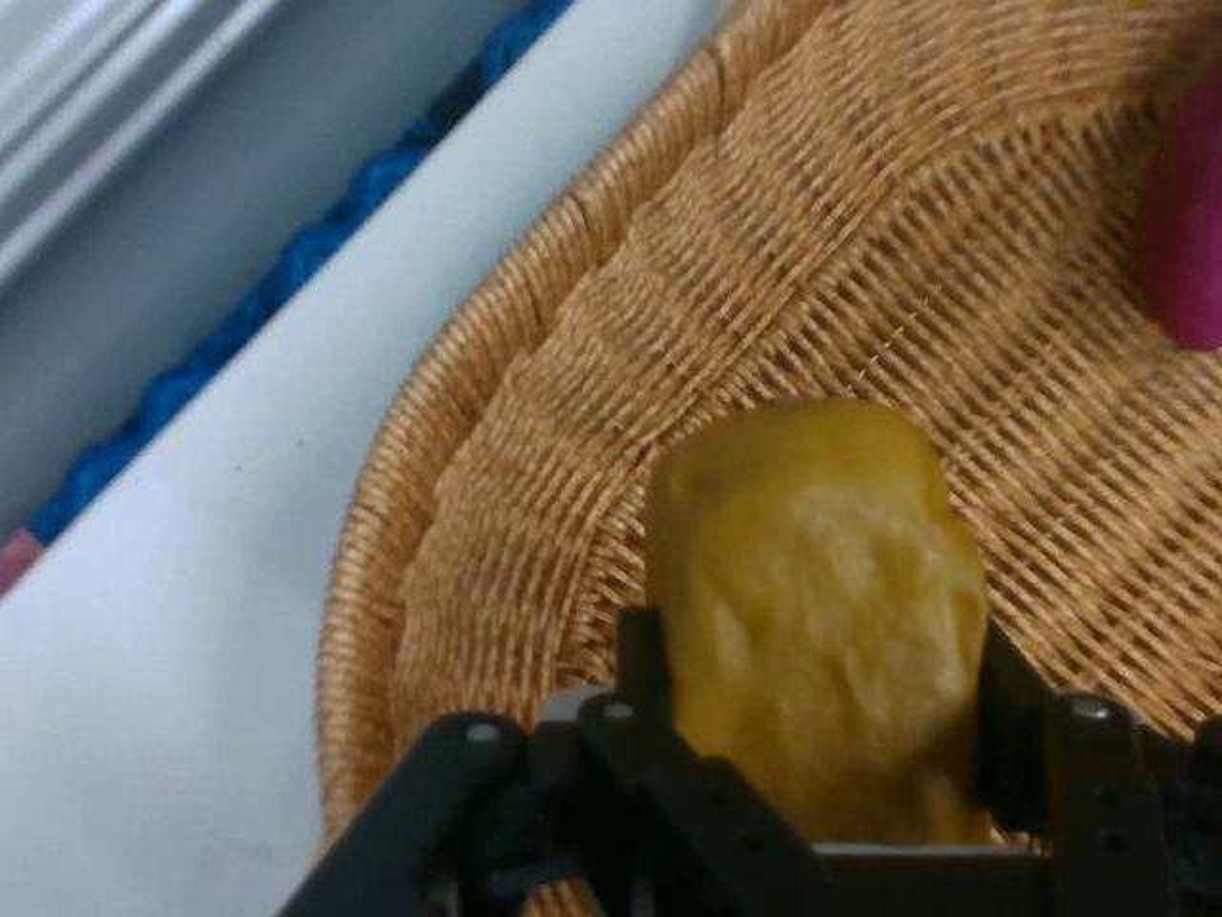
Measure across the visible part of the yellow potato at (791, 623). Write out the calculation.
Real size ≈ 4.3 cm
Edge pixels: (664, 625), (988, 620)
Apparent size = √((988 - 664)² + (625 - 620)²) = 324 px
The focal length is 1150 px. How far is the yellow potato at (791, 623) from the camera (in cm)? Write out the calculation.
Depth = focal length × real size / apparent size = 1150 × 4.3 / 324 = 15.3 cm
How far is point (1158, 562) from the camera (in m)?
0.299
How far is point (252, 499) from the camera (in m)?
0.326
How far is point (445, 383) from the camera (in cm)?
25.2
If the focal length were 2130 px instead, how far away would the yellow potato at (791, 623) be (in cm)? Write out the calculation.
Depth = focal length × real size / apparent size = 2130 × 4.3 / 324 = 28.3 cm
